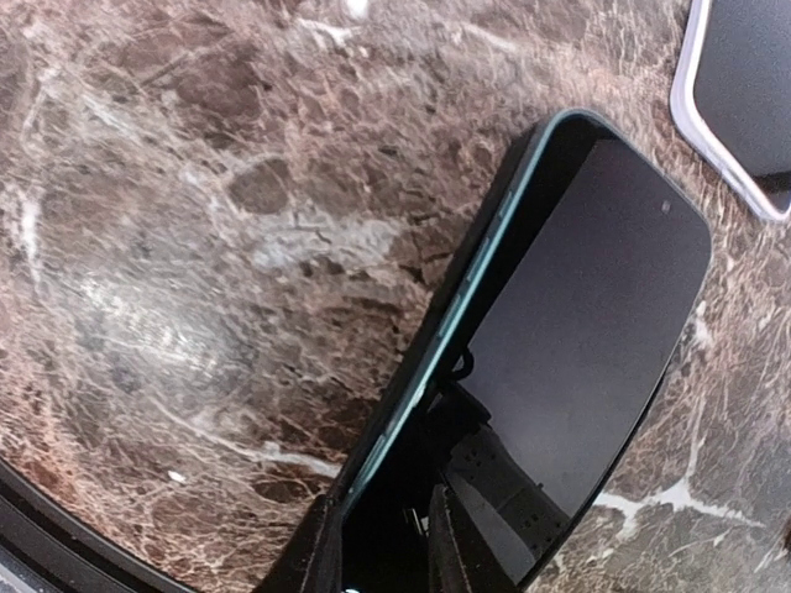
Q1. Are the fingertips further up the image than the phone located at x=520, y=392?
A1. No.

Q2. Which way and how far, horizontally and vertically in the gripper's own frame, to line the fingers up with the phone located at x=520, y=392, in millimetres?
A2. It's 33 mm right and 23 mm up in the gripper's frame.

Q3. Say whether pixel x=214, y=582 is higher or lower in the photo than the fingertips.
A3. Pixel x=214, y=582 is lower in the photo.

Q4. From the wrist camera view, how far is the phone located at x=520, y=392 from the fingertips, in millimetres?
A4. Estimated at 44 mm.

